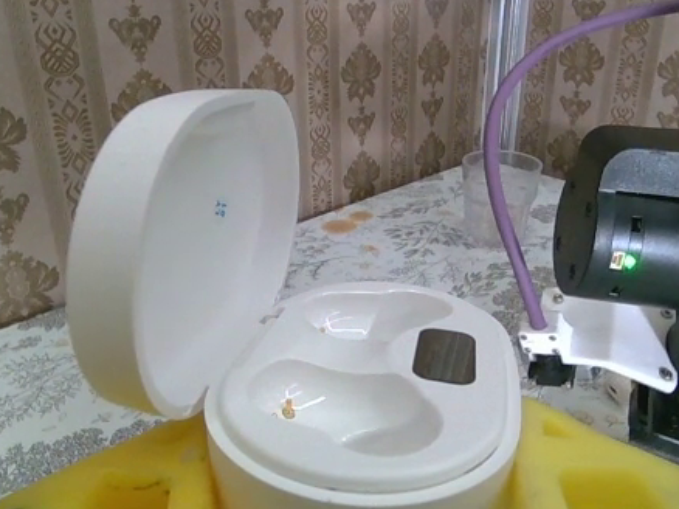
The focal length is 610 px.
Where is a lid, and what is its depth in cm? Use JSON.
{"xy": [174, 249], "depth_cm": 7.9}
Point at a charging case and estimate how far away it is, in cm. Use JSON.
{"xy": [368, 444], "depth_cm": 6.8}
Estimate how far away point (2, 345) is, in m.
0.49
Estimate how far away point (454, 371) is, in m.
0.08
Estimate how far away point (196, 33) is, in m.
0.58
